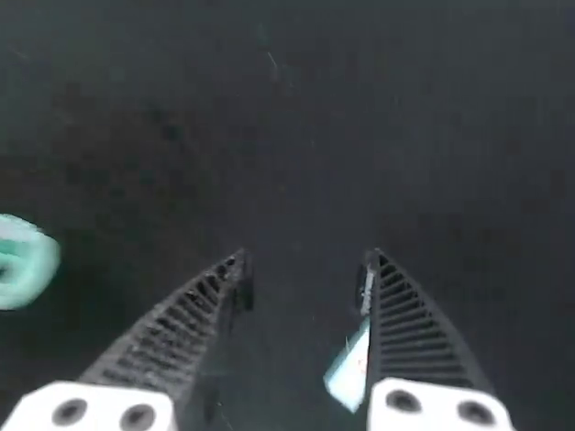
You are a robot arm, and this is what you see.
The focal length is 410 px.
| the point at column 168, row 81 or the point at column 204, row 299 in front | point at column 204, row 299 |
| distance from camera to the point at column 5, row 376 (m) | 0.222 |
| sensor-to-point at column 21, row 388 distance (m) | 0.221 |
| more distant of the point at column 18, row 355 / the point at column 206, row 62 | point at column 206, row 62 |
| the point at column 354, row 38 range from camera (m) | 0.273 |
